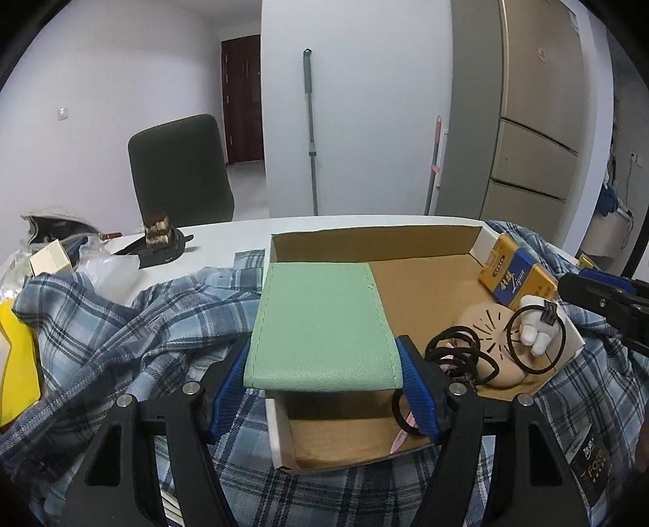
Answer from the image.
Query: Calculate the distance from the spot at pixel x=209, y=129 to the beige round cushion at x=486, y=324. Measure in cm.
Result: 93.3 cm
Query: distance camera the spot at pixel x=169, y=320
Measure in cm.
Result: 16.4 cm
Query: What's the as-the-crow-flies distance from the spot at pixel x=340, y=357 to the spot at pixel x=282, y=270? Measure in cm.
Result: 7.4 cm
Query: What's the z-distance of the beige round cushion at x=486, y=324 from the camera? Measure in cm.
Result: 16.9 cm
Query: How far away from the viewer does the spot at pixel x=342, y=232 sit? Measure in cm.
Result: 22.6 cm
